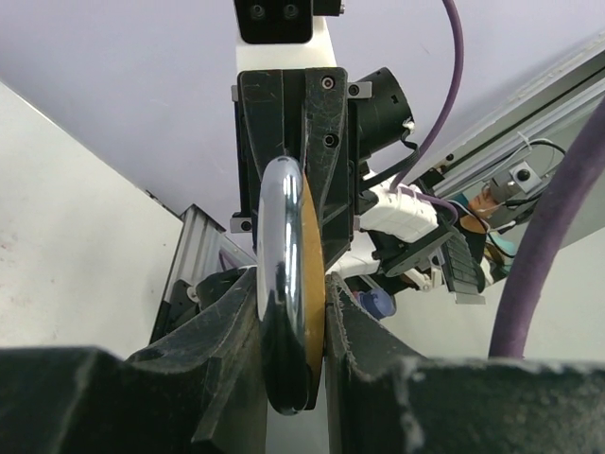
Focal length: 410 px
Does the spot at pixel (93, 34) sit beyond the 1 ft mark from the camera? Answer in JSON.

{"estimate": true}

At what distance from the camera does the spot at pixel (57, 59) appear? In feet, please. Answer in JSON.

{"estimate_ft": 2.2}

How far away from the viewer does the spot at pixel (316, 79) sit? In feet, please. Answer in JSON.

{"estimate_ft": 0.7}

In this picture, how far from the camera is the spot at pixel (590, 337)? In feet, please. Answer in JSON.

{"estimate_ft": 7.0}

